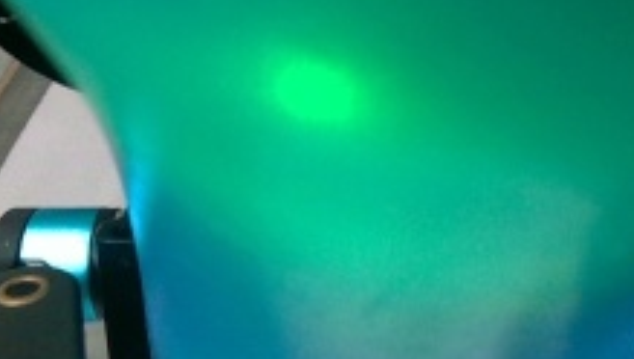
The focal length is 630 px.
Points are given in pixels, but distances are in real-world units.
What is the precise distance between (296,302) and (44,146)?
136.4 centimetres

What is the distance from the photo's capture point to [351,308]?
0.060 meters

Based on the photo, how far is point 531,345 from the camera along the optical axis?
0.208ft

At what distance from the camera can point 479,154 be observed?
0.168 feet

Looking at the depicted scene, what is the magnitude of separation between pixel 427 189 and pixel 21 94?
1.554m

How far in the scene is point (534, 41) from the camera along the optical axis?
0.046 metres

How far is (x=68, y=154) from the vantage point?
1269mm

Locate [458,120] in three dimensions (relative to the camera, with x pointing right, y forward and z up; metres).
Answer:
(0.011, 0.050, 0.005)

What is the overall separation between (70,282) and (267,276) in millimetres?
28

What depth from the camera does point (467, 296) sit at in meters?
0.059

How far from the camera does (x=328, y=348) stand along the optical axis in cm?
6.3

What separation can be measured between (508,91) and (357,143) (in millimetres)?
12

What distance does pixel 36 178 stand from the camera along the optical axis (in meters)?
1.226

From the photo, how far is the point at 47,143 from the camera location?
1.298 m

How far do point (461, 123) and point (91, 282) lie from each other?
0.193ft

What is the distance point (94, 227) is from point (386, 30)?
0.059m

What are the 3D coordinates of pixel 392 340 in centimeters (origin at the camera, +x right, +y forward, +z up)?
(0.7, 6.2, -1.5)

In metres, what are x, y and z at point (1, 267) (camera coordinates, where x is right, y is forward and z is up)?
(-0.042, 0.082, -0.012)
